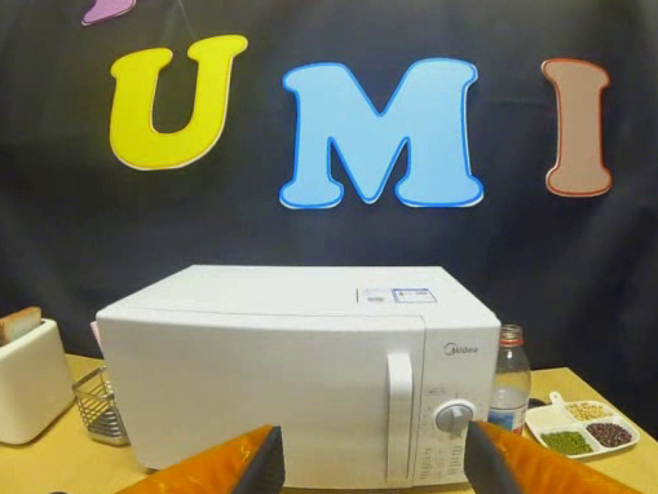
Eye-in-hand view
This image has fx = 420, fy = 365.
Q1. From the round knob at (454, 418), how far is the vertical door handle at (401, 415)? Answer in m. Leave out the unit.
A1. 0.055

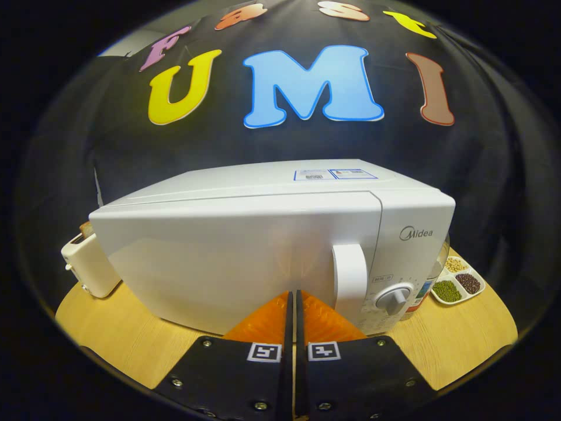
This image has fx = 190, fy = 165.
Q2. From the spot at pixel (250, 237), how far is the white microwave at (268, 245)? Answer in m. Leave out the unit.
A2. 0.013

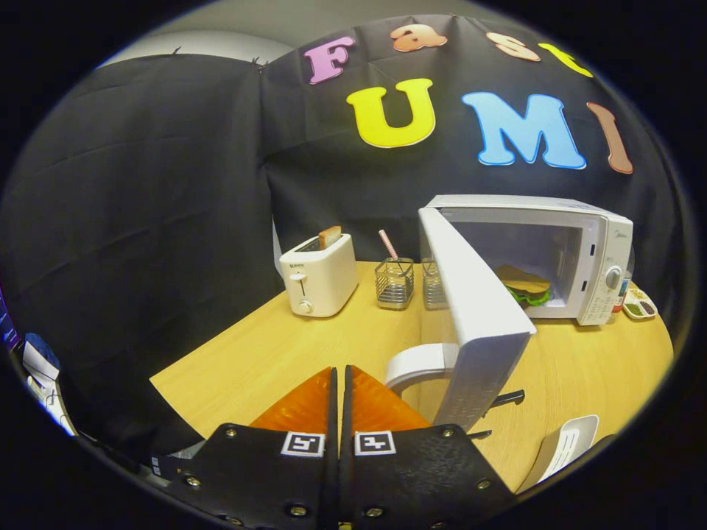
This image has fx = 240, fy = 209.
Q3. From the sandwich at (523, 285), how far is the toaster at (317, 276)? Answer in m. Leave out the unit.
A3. 0.415

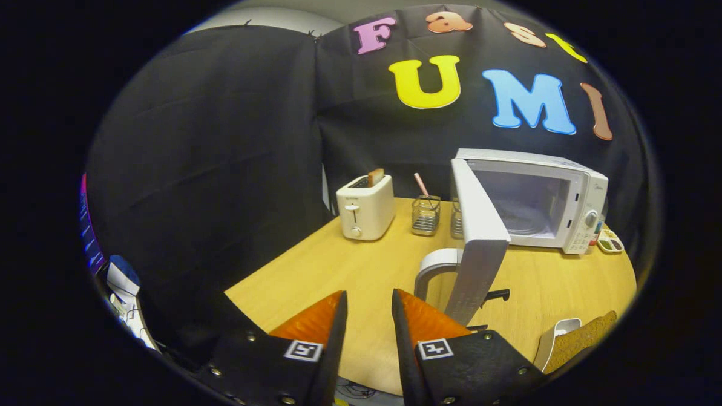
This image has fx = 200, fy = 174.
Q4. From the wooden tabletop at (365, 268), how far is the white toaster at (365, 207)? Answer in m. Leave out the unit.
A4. 0.176

